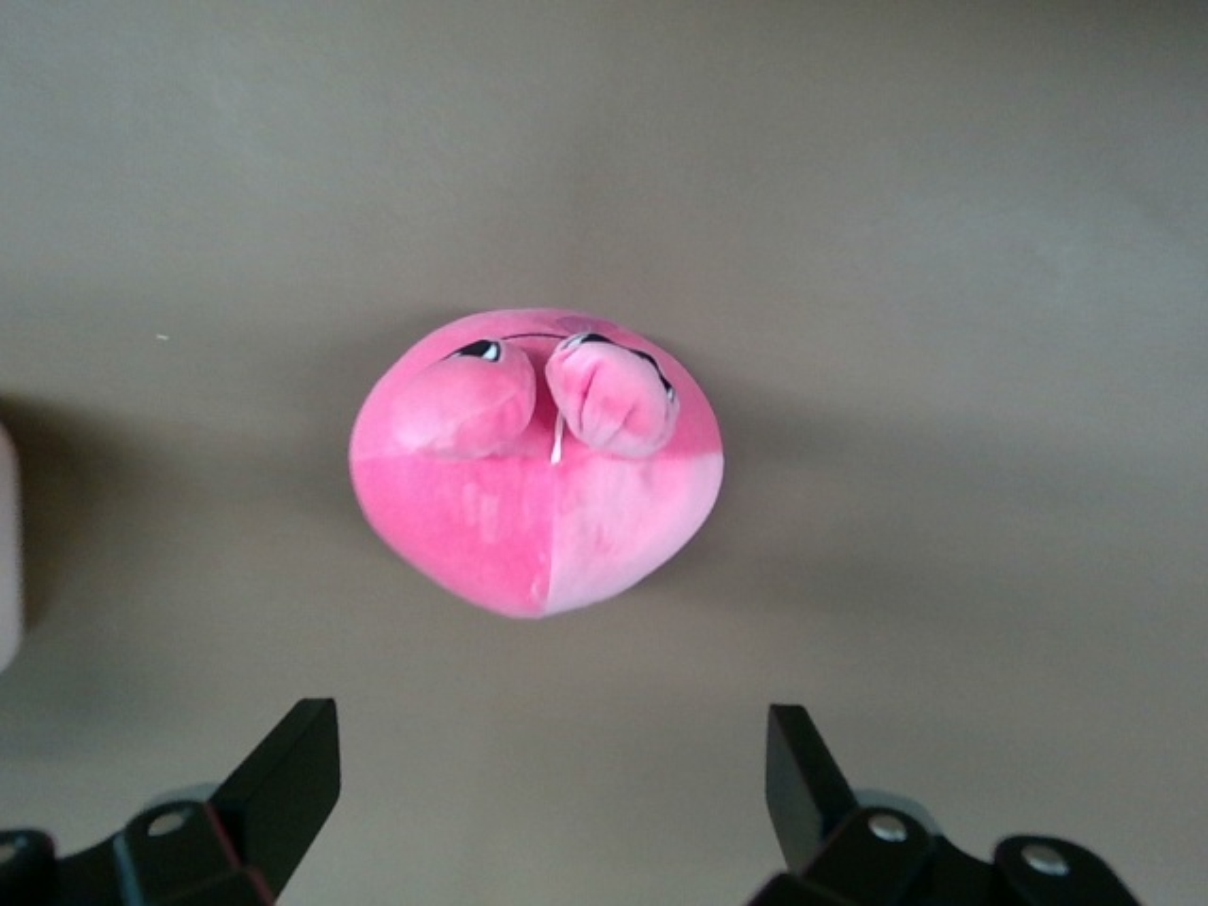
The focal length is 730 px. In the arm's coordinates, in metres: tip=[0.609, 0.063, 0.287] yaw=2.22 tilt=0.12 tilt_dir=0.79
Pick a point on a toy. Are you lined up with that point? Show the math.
Toy: at (536, 482)
Going straight down, the gripper lands at: (573, 507)
Offset right in the picture ≈ -0.016 m
Offset up in the picture ≈ 0.012 m
Picture right, in the arm's axes = (cos(yaw), sin(yaw)) = (cos(2.22), sin(2.22)) = (-0.605, 0.797)
Picture up, in the arm's axes = (-sin(yaw), cos(yaw)) = (-0.797, -0.605)
Move = offset right × picture right + offset up × picture up = -0.016 × (-0.605, 0.797) + 0.012 × (-0.797, -0.605) = (0.000, -0.020) m
New position = tip + move = (0.609, 0.063) + (0.000, -0.020) = (0.609, 0.043) m
Distance to move = √(0.000² + (-0.020)²) = 0.02000 m
Lined up (within 0.02 m)? 0.02000 ≥ 0.02, so no
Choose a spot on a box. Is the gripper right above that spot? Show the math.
Box: at (8, 548)
Going straight down, the gripper lands at: (573, 507)
Offset right in the picture ≈ -0.341 m
Offset up in the picture ≈ -0.052 m
Picture right, in the arm's axes = (cos(yaw), sin(yaw)) = (cos(2.22), sin(2.22)) = (-0.605, 0.797)
Picture up, in the arm's axes = (-sin(yaw), cos(yaw)) = (-0.797, -0.605)
Move = offset right × picture right + offset up × picture up = -0.341 × (-0.605, 0.797) + (-0.052) × (-0.797, -0.605) = (0.248, -0.240) m
New position = tip + move = (0.609, 0.063) + (0.248, -0.240) = (0.857, -0.177) m
Distance to move = √(0.248² + (-0.240)²) = 0.345 m
Lined up (within 0.02 m)? 0.345 ≥ 0.02, so no
